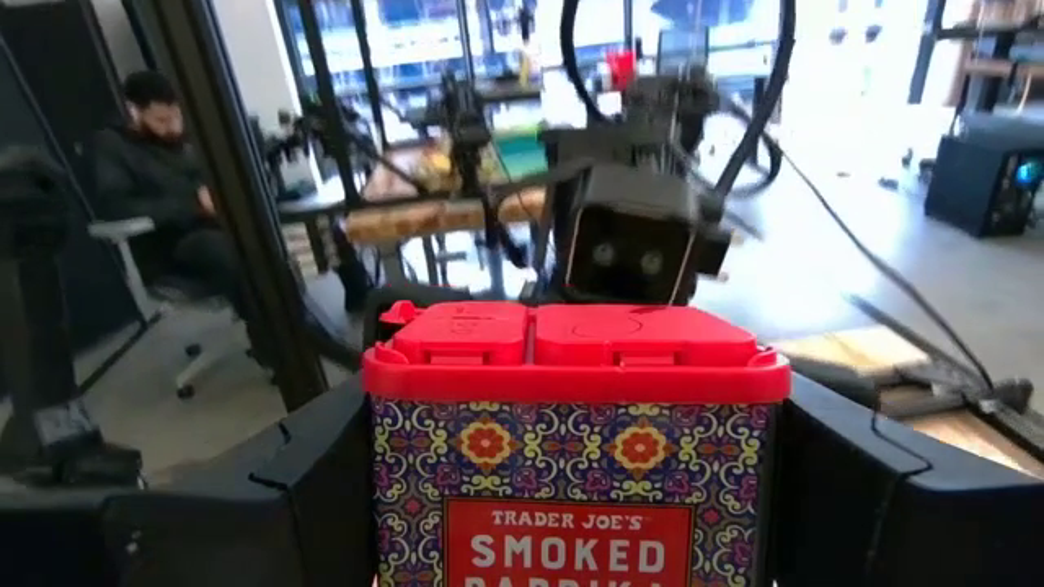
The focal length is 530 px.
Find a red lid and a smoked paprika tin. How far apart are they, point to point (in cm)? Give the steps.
Red lid: at (477, 351), depth: about 8.0 cm
Smoked paprika tin: at (575, 418), depth: about 7.5 cm
Gap across the image: about 1.7 cm
Depth gap = 8.0 - 7.5 = 0.5 cm
Straight-line distance = sqrt(gap across the image^2 + depth gap^2) = sqrt(1.7^2 + 0.5^2) = 1.8 cm
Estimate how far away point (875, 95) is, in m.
4.10
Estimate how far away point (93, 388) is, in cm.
242.8
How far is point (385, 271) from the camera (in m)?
1.57
